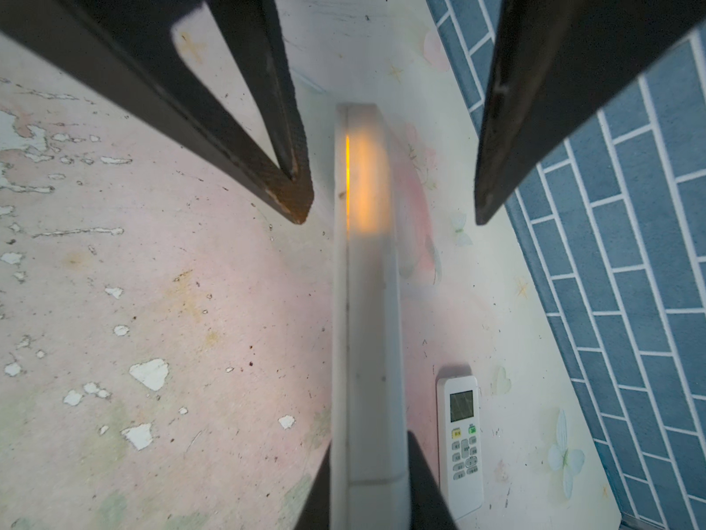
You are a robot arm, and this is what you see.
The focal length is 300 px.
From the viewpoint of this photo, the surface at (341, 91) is 0.320 meters away.
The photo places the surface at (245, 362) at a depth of 0.230 meters.
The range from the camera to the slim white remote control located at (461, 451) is 0.305 meters.
